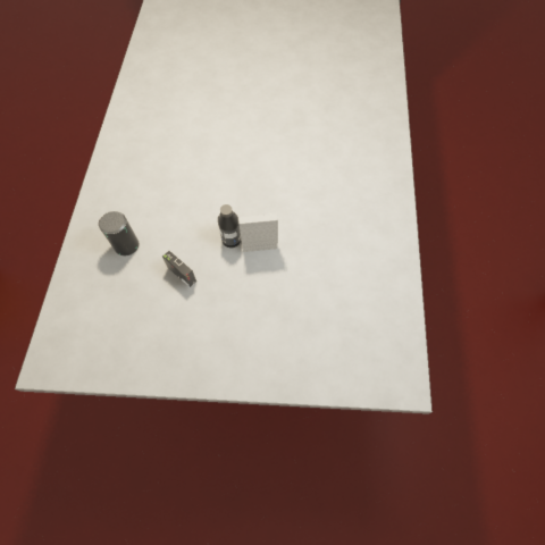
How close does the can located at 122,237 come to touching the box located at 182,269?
98 millimetres
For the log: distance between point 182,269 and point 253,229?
202 millimetres
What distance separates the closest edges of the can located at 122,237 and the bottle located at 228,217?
218 millimetres
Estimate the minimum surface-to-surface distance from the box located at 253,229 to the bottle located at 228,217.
11 millimetres
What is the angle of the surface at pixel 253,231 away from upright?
0 deg
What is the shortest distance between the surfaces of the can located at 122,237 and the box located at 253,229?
275 millimetres
